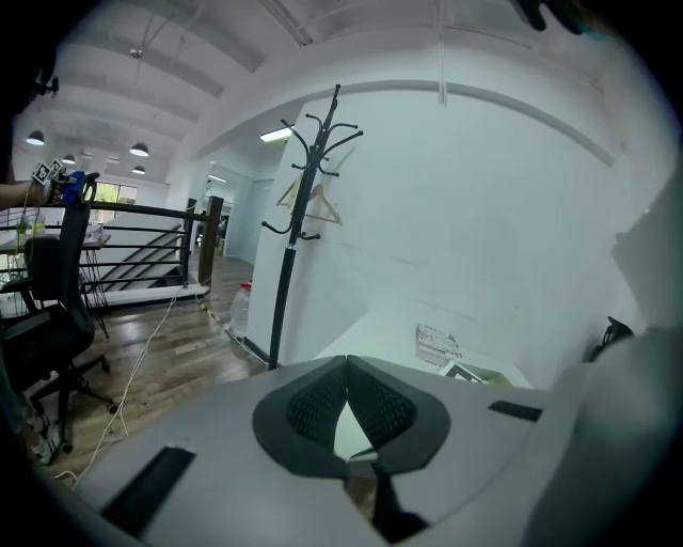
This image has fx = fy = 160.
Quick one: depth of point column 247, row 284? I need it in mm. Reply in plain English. Close to 1256 mm.
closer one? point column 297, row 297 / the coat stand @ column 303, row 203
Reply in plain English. the coat stand @ column 303, row 203
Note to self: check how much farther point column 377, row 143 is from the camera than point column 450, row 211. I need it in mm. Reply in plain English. About 122 mm further away.
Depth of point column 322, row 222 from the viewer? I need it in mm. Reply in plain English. Roughly 892 mm.
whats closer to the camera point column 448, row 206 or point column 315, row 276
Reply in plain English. Point column 448, row 206, I think.
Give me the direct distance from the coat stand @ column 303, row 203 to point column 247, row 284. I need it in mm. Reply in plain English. approx 962 mm
